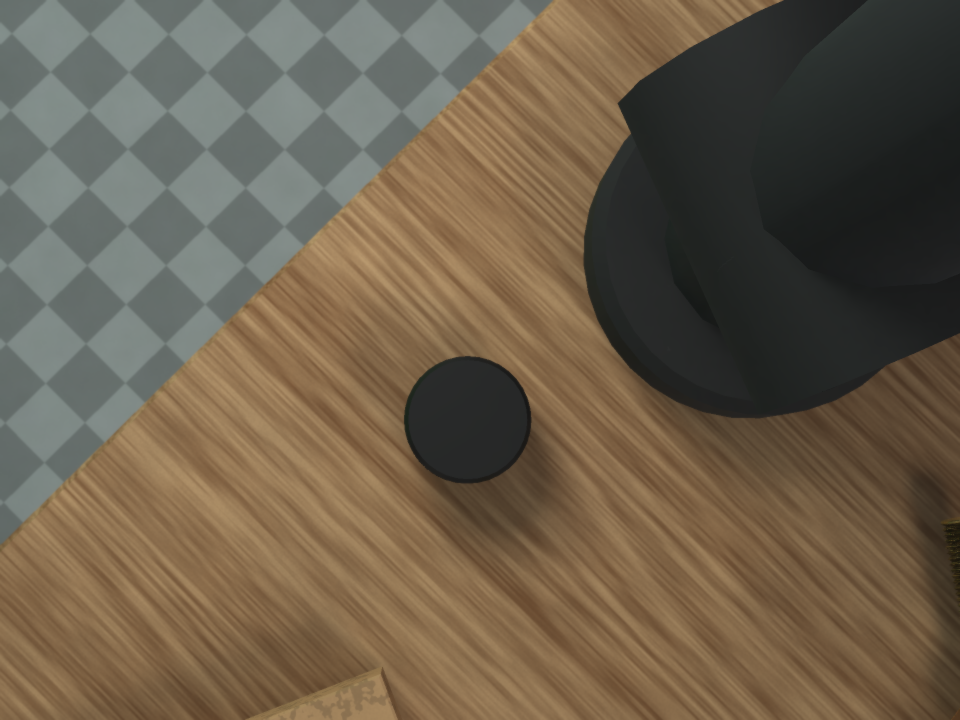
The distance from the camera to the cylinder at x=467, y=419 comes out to 51.3 centimeters.
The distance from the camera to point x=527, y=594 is 53.4 centimeters.
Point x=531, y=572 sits 53.5 centimeters from the camera.
